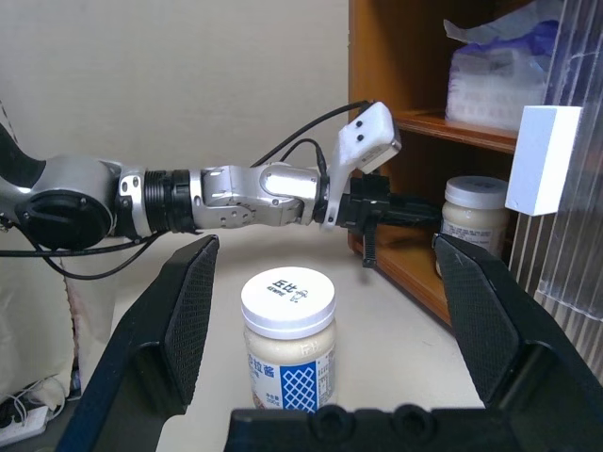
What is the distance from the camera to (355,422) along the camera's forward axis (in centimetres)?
6.1

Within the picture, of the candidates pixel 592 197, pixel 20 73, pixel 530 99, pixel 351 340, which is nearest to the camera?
pixel 592 197

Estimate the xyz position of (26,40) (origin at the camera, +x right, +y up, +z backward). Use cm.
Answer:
(-58.5, 40.8, -80.4)

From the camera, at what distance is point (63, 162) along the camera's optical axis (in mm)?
305

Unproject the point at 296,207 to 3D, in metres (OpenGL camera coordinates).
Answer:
(0.001, 0.017, -0.346)

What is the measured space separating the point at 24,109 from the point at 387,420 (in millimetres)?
1063

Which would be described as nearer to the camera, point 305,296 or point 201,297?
point 201,297

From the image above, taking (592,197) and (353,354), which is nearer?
(592,197)

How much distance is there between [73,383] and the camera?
117.5cm

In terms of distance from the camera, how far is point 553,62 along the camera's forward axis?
0.198 m

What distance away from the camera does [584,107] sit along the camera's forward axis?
18.8 cm

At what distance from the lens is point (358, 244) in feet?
1.422

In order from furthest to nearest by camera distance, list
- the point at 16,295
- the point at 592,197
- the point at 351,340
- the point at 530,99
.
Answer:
the point at 16,295 > the point at 351,340 > the point at 530,99 > the point at 592,197

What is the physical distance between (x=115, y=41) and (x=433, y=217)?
2.773ft

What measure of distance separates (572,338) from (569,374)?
0.661 feet

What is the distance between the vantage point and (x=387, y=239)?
0.430 meters

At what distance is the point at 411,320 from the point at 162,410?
0.298 m

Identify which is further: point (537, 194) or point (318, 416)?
point (537, 194)

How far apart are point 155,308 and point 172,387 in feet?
0.053

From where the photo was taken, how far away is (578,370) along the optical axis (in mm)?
62

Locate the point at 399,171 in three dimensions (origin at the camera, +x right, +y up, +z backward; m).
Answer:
(0.117, 0.061, -0.414)

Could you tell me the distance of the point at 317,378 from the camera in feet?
0.732

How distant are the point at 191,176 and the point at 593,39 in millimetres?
291
